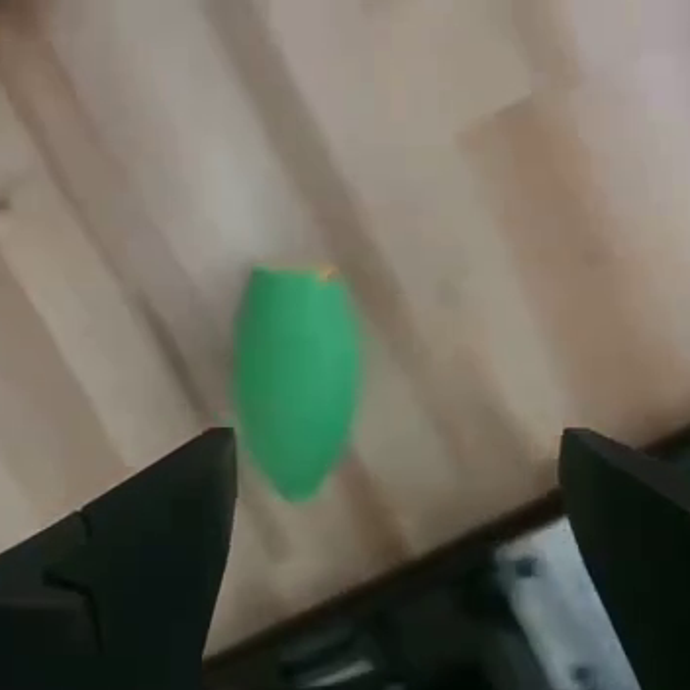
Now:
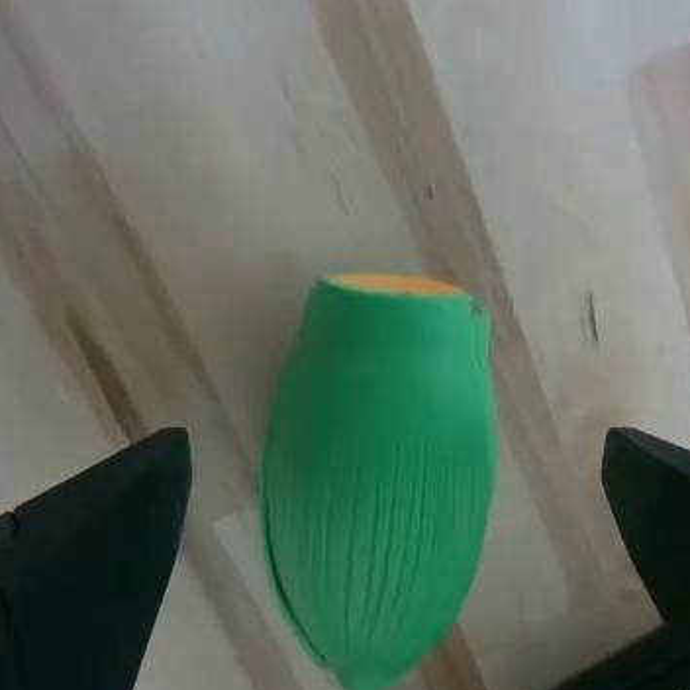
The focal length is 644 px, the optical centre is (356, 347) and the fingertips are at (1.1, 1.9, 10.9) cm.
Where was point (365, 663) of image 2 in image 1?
[295, 482]
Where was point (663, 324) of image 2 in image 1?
[504, 295]
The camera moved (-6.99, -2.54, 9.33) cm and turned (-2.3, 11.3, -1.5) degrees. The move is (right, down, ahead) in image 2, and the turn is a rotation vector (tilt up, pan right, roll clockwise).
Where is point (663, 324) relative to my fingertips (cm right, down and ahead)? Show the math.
Same point in image 1: (504, 295)
Lens distortion: small
Without the rotation = (504, 295) rotated by (2.3, -11.3, 1.5) degrees = (376, 273)
Shift in x = 376 - 663 = -287 px
Pixels from centre = 376 - 356 = 20 px
Depth = (focal length * move right - pixels from centre * move ahead) / shift = (644 * (-6.99) - 20 * 9.33) / (-287) = (-4501.56 - 186.6) / (-287) = -4688.16 / (-287) = 16.3 cm
Right of the camera = (x - centre x) * depth / focal length = (663 - 356) * 16.3 / 644 = 7.8 cm
Down from the camera = (y - centre y) * depth / focal length = (324 - 347) * 16.3 / 644 = -0.6 cm
From the fingertips = (right, down, depth) - fingertips = (7.8, -0.6, 16.3) - (1.1, 1.9, 10.9) = (6.7, -2.5, 5.4) cm
Is that point where the fingertips would close? no
